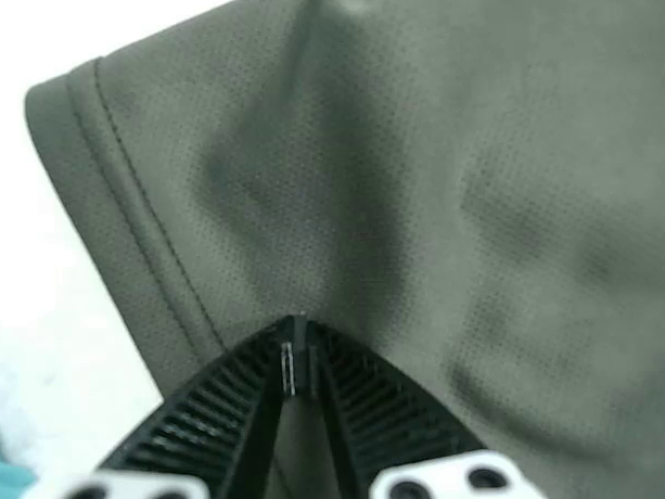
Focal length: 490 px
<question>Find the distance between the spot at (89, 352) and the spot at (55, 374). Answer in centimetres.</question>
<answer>1.3 centimeters.</answer>
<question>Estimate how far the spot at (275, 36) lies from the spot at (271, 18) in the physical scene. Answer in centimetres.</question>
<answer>0.4 centimeters.</answer>
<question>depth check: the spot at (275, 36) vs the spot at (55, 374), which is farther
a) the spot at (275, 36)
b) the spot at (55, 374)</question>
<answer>b</answer>
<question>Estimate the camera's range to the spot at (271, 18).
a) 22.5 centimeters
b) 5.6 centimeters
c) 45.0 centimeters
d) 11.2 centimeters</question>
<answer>d</answer>
